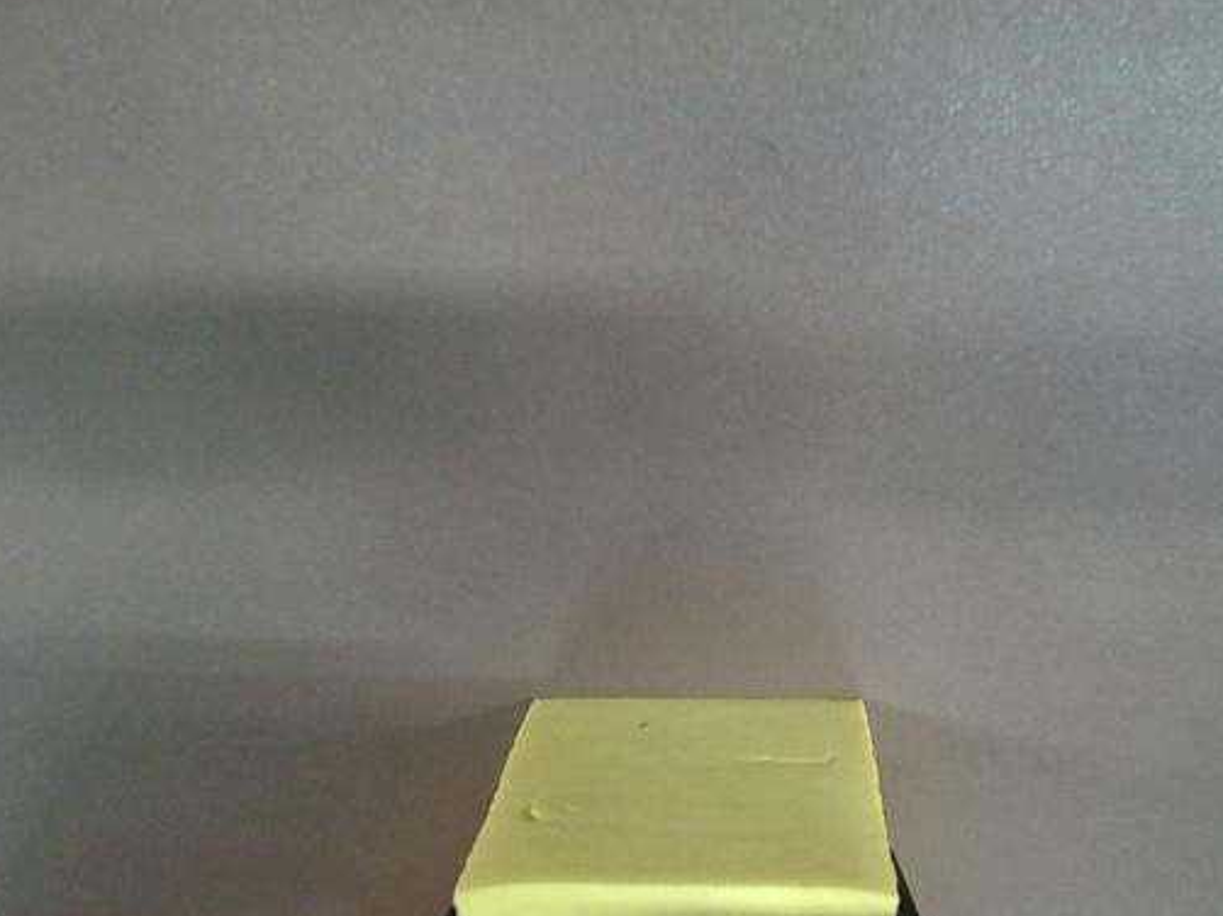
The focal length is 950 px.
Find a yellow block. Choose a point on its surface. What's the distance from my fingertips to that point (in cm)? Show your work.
Where the fingertips would meet: at (689, 892), depth ~ 16.4 cm
Yellow block: at (678, 897), depth ~ 12.2 cm
Forward = object depth - fingertip depth = 12.2 - 16.4 = -4.2 cm
Right of the fingertips ~ 0.1 cm
Down from the fingertips ~ -1.5 cm
Total distance = sqrt(forward**2 + right**2 + down**2) = sqrt((-4.2)**2 + 0.1**2 + (-1.5)**2) = 4.5 cm
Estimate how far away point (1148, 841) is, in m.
0.190
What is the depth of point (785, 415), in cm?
16.2
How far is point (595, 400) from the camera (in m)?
0.161
